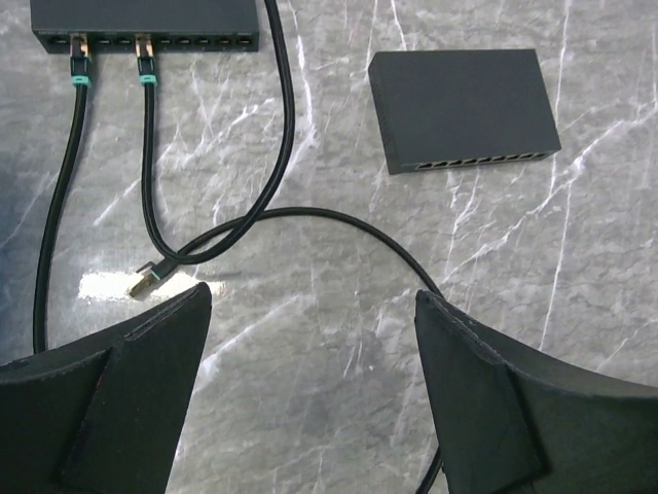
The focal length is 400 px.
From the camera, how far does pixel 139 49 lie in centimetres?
29.8

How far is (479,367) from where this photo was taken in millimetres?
87

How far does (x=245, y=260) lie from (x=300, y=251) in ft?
0.141

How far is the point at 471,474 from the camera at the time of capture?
9.2cm

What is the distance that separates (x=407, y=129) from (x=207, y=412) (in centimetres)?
26.3

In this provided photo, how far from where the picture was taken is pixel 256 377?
29.2 cm

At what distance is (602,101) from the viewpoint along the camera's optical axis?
0.408 m

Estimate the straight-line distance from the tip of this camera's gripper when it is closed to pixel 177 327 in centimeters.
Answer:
5.0

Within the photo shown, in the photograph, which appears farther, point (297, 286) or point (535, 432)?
point (297, 286)

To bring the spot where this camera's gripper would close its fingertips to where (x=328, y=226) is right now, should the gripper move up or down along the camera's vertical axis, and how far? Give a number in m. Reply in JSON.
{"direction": "up", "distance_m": 0.036}

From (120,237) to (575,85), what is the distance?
1.462ft

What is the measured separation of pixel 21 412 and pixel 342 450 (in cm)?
27.3

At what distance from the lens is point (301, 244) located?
0.316 meters

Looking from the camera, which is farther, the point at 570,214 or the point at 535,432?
the point at 570,214

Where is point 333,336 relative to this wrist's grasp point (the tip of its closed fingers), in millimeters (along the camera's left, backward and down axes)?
(-11, -159, 48)

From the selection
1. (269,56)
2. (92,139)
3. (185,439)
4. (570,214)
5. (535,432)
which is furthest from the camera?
(570,214)

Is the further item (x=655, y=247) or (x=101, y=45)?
(x=655, y=247)

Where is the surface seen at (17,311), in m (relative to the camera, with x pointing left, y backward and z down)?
(0.208, -0.267, 0.041)

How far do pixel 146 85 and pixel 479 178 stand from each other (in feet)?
0.935

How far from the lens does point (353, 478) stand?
0.963ft

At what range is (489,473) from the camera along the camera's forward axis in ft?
0.267

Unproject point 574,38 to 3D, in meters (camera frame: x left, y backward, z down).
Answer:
(-0.257, -0.415, -0.220)

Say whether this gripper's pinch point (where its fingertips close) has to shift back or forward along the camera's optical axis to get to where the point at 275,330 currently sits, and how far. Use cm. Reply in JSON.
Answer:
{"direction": "forward", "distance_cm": 15.1}

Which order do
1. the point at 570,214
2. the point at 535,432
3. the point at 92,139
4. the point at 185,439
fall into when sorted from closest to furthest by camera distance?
the point at 535,432
the point at 185,439
the point at 92,139
the point at 570,214

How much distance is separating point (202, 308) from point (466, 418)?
0.091m

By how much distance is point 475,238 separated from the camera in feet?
1.146

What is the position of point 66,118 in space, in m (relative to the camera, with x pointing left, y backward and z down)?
(0.193, -0.295, -0.097)
